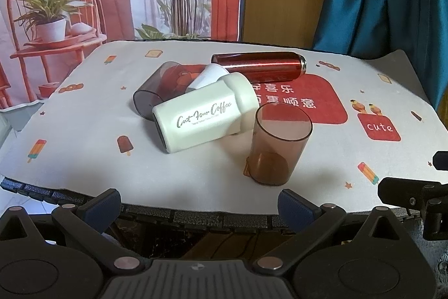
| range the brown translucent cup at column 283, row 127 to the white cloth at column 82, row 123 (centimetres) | 33.1 |
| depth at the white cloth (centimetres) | 39.8 |
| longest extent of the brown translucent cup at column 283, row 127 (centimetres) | 10.6 |
